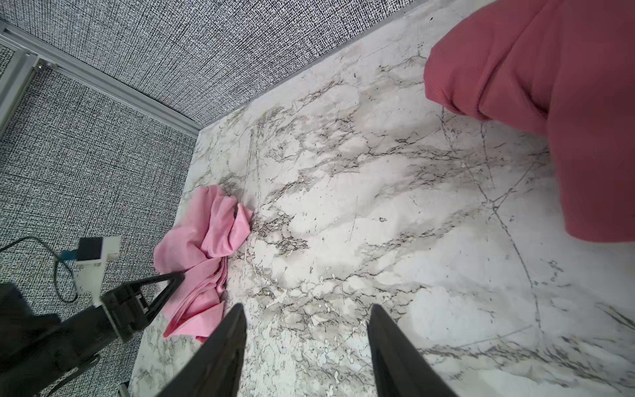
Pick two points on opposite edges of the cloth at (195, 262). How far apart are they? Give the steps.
True size ≈ 14.8 cm
Edge pixels: (154, 249), (226, 273)
Size in the image = √((226 − 154)² + (273 − 249)²) = 76 px
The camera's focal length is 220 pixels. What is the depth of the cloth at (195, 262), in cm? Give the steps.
Distance = focal length × true size / size in the image = 220 × 14.8 / 76 = 42.8 cm
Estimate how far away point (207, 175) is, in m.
0.609
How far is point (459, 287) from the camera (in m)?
0.193
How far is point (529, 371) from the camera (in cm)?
15.6
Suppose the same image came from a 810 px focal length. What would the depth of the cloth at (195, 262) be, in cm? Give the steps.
Distance = focal length × true size / size in the image = 810 × 14.8 / 76 = 157.7 cm
